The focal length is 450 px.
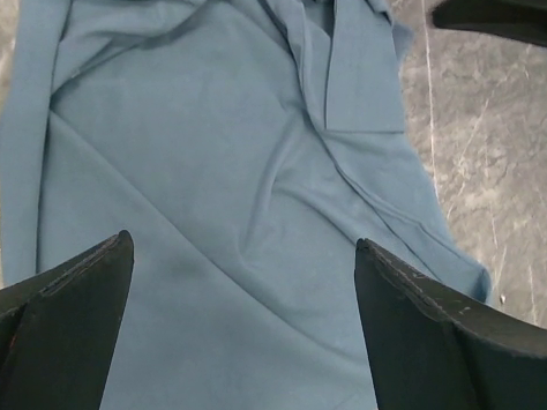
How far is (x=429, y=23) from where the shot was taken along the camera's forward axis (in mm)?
461

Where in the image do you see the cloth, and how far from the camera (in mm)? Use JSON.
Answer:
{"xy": [227, 144], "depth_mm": 339}

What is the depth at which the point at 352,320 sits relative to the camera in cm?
36.7

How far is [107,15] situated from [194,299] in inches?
8.07

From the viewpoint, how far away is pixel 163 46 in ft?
1.072

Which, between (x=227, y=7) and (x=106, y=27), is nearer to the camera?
(x=106, y=27)

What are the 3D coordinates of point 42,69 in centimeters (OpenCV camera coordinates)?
(-15.0, -8.8, 28.5)

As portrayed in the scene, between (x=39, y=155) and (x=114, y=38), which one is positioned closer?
(x=39, y=155)

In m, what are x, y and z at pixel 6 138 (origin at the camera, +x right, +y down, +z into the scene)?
(-0.165, -0.041, 0.270)

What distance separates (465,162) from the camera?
455mm

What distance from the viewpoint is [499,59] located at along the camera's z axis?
503 millimetres

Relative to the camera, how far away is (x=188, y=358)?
30.4 centimetres

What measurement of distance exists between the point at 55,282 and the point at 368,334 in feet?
0.277

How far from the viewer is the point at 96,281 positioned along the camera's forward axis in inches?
4.58

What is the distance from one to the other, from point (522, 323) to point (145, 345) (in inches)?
10.05

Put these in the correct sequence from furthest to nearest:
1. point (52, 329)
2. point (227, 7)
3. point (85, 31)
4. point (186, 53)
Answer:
point (227, 7)
point (186, 53)
point (85, 31)
point (52, 329)

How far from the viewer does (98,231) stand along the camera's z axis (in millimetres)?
289

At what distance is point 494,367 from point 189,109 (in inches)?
11.71
